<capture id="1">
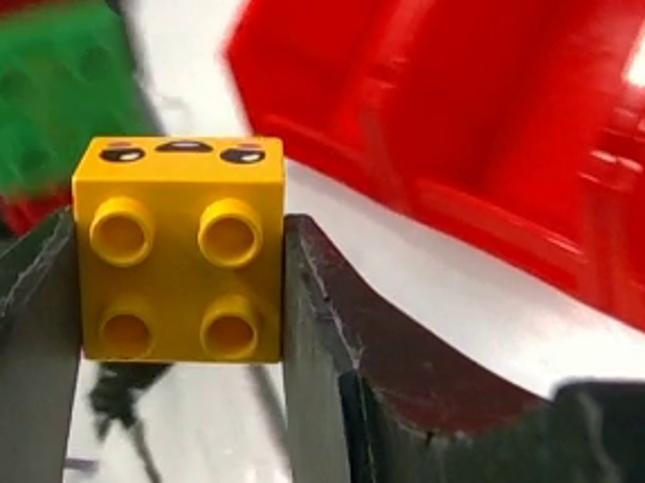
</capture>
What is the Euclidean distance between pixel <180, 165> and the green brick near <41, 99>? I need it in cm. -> ~4.6 centimeters.
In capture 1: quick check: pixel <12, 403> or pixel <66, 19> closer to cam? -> Pixel <12, 403>.
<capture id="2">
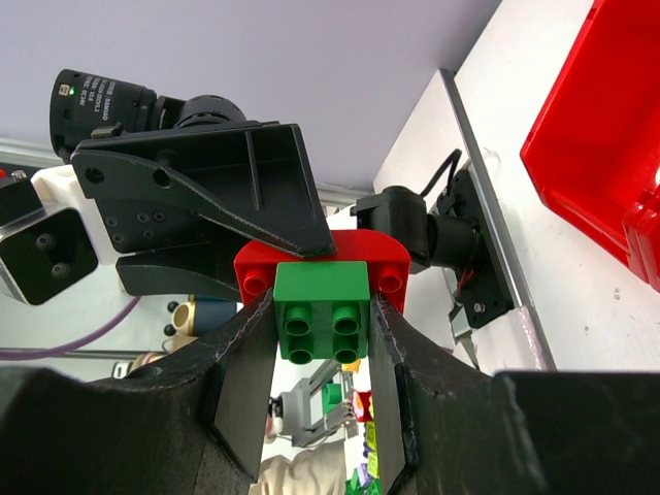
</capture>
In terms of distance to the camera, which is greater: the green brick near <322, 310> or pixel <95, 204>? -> Pixel <95, 204>.
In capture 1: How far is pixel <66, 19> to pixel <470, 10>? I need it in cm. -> ~27.8 centimeters.
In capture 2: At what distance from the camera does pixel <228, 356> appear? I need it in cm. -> ~8.3 centimeters.
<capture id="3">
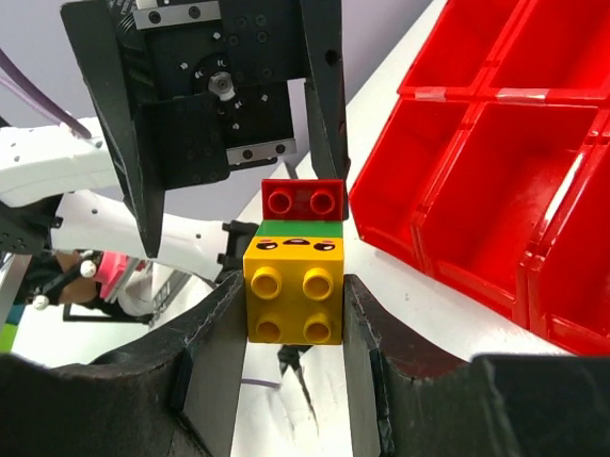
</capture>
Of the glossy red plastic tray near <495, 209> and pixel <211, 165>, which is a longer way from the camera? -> The glossy red plastic tray near <495, 209>.
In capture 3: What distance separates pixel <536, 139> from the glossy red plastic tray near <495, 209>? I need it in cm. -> ~7.7 centimeters.
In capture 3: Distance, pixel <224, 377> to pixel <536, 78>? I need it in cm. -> ~43.2 centimeters.
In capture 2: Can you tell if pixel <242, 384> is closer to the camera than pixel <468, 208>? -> Yep.
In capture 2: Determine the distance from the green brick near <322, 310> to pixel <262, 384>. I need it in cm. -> ~3.0 centimeters.
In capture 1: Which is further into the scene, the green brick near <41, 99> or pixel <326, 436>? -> The green brick near <41, 99>.
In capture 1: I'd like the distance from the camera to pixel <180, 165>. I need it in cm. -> ~13.5 centimeters.
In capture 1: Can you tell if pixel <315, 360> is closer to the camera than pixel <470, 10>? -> Yep.
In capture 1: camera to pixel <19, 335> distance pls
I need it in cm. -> ~9.6 centimeters.
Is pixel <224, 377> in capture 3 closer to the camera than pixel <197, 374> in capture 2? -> Nope.
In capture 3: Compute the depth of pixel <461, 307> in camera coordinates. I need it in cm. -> ~41.6 centimeters.
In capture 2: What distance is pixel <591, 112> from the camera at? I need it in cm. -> ~30.9 centimeters.
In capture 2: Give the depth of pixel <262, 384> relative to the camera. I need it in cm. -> ~11.2 centimeters.
